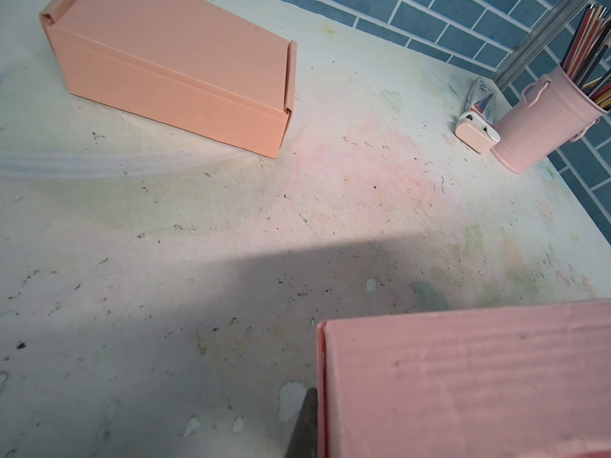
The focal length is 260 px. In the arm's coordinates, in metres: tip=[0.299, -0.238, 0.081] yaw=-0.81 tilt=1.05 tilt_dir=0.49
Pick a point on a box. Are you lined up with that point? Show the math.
Box: at (175, 62)
Where the gripper would land, going straight down: (322, 399)
Error right in the picture ≈ -0.097 m
Error up in the picture ≈ 0.194 m
Picture right, in the arm's axes = (cos(yaw), sin(yaw)) = (cos(-0.81), sin(-0.81)) = (0.689, -0.724)
Picture up, in the arm's axes = (-sin(yaw), cos(yaw)) = (0.724, 0.689)
Move = error right × picture right + error up × picture up = -0.097 × (0.689, -0.724) + 0.194 × (0.724, 0.689) = (0.074, 0.204) m
Target = tip + move = (0.299, -0.238) + (0.074, 0.204) = (0.373, -0.034) m
Length of the move = √(0.074² + 0.204²) = 0.217 m
Lined up (within 0.02 m)? 0.217 ≥ 0.02, so no
